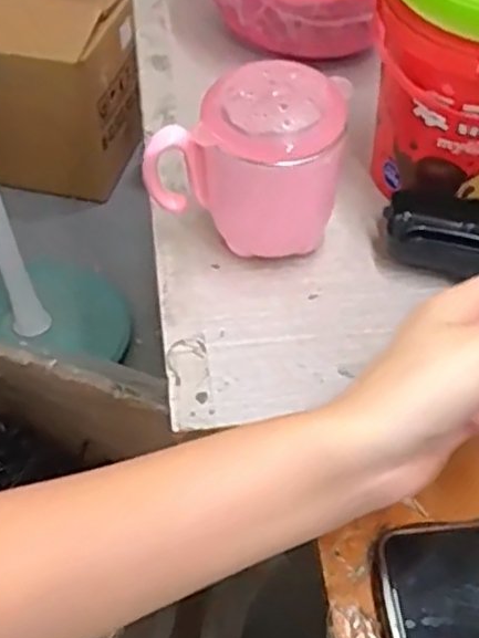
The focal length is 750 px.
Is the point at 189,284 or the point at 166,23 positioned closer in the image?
the point at 189,284

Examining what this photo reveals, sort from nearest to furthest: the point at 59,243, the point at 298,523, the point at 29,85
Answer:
the point at 298,523, the point at 29,85, the point at 59,243

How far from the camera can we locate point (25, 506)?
297 mm

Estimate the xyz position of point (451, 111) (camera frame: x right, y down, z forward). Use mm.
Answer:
(120, -116, 432)

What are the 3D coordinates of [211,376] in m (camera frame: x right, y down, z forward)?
(-0.015, 0.032, 0.415)

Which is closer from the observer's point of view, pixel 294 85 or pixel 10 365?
pixel 294 85

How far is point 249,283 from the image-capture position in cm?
46.4

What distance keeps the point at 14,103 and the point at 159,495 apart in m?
1.265

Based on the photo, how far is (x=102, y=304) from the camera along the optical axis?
1343 mm

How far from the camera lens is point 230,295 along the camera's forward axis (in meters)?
0.458

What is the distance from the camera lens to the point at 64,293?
4.372 feet

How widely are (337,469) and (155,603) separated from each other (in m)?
0.096

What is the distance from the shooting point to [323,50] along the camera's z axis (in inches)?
23.18

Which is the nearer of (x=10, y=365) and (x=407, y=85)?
(x=407, y=85)

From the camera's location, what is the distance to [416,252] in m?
0.476

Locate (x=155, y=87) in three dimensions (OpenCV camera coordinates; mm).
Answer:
(-62, -172, 595)

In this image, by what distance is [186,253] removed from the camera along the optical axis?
1.564ft

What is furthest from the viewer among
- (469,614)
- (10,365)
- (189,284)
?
(10,365)

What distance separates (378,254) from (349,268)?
0.025m

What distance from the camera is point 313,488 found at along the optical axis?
0.275m

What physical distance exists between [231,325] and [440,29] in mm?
193

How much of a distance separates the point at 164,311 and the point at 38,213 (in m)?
1.217

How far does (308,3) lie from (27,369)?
436mm
